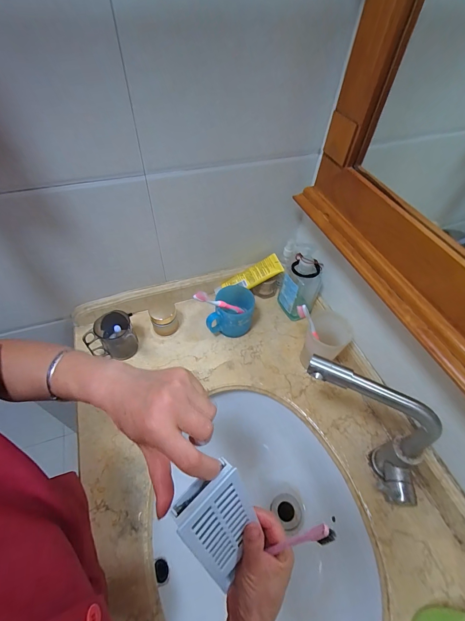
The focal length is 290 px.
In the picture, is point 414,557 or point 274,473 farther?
point 274,473

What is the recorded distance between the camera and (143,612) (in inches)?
15.84

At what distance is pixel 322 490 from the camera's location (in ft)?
1.993

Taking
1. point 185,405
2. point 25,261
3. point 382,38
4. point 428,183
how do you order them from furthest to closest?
point 428,183 → point 25,261 → point 382,38 → point 185,405

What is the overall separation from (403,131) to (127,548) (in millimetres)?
933

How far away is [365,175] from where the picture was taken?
472 mm

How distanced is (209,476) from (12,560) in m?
0.161

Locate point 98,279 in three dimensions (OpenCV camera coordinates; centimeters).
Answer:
(-28.1, -6.5, 61.3)

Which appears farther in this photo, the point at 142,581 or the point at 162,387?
the point at 142,581

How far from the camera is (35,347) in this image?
33.1 cm

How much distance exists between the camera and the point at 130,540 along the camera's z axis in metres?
0.446

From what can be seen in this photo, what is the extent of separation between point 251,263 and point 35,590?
0.644 metres

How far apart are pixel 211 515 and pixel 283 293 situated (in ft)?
1.703

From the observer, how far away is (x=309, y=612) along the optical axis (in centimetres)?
49.8

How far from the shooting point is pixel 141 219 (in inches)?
21.64

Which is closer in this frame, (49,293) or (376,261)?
(376,261)

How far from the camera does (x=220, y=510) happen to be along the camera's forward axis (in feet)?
0.825

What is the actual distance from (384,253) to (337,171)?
17.2 cm

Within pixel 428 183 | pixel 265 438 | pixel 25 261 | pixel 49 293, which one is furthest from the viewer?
pixel 428 183

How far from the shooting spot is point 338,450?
0.533 metres

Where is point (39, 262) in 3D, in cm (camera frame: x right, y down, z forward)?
(-35.5, -8.8, 53.7)

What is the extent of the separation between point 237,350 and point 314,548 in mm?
409

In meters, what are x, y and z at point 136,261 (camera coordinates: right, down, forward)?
(-0.205, -0.104, 0.621)
